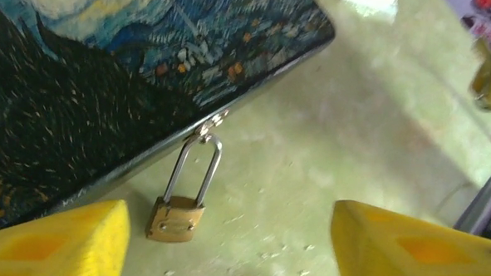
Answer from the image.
[request] how about the brass padlock at (176, 214), up or down from the gripper's centerline in the gripper cam?
[reply] down
[request] What side-to-side motion aligns the claw with the brass padlock at (176, 214) in cm? Leave out the unit. Count right as positive.
[reply] -3.1
[request] Given the gripper's current pointing direction, how far ahead of the fingertips is the brass padlock at (176, 214) in cm? Leave out the unit.
[reply] 6.4
